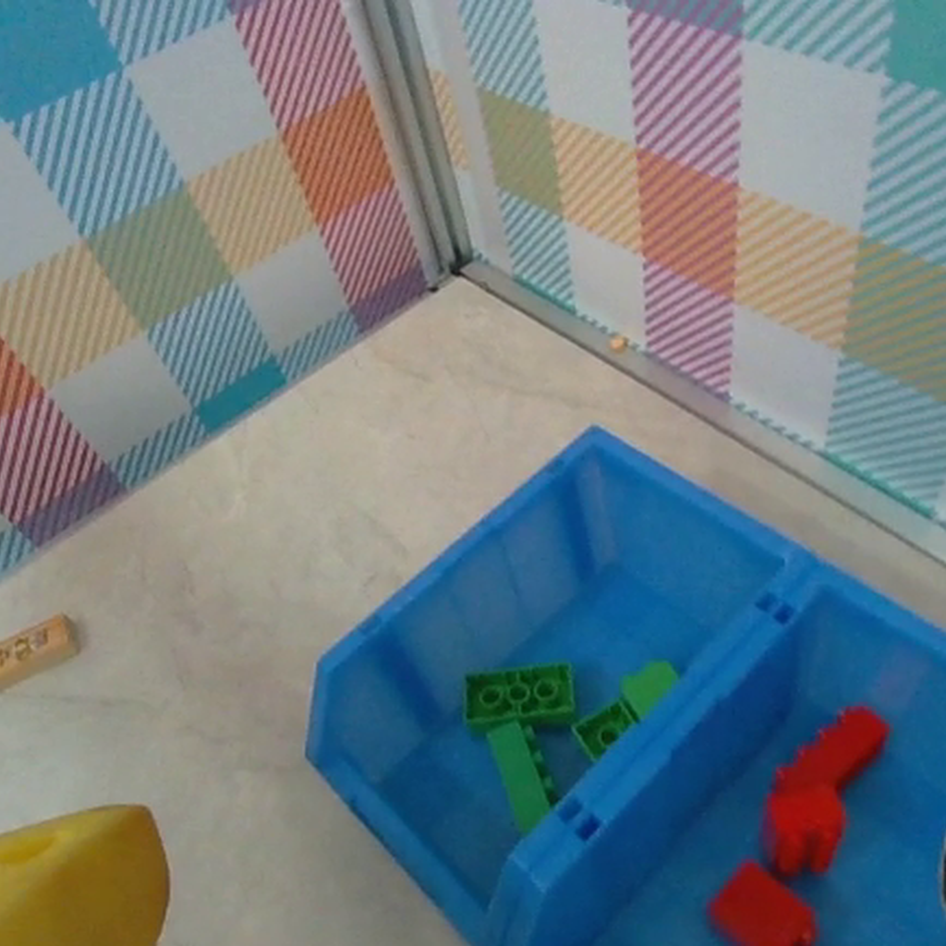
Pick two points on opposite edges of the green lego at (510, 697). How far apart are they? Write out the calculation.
Real size: about 6.4 cm
Endpoints: (466, 701), (572, 692)
Size in pixels = sqrt((572 - 466)^2 + (701 - 692)^2) = 106 px
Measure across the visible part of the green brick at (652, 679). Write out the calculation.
Real size: about 3.2 cm
Endpoints: (628, 704), (668, 664)
Size in pixels = sqrt((668 - 628)^2 + (704 - 664)^2) = 57 px
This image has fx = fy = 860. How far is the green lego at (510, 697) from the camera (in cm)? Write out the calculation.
Distance = focal length * real size / size in pixels = 860 * 6.4 / 106 = 51.9 cm
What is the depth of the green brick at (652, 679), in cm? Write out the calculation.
Distance = focal length * real size / size in pixels = 860 * 3.2 / 57 = 48.3 cm
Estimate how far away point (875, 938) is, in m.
0.409
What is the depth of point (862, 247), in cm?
48.6
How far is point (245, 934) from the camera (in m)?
0.461
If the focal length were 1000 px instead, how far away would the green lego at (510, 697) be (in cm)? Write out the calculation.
Distance = focal length * real size / size in pixels = 1000 * 6.4 / 106 = 60.4 cm
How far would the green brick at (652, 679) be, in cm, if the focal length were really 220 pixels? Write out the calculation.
Distance = focal length * real size / size in pixels = 220 * 3.2 / 57 = 12.4 cm
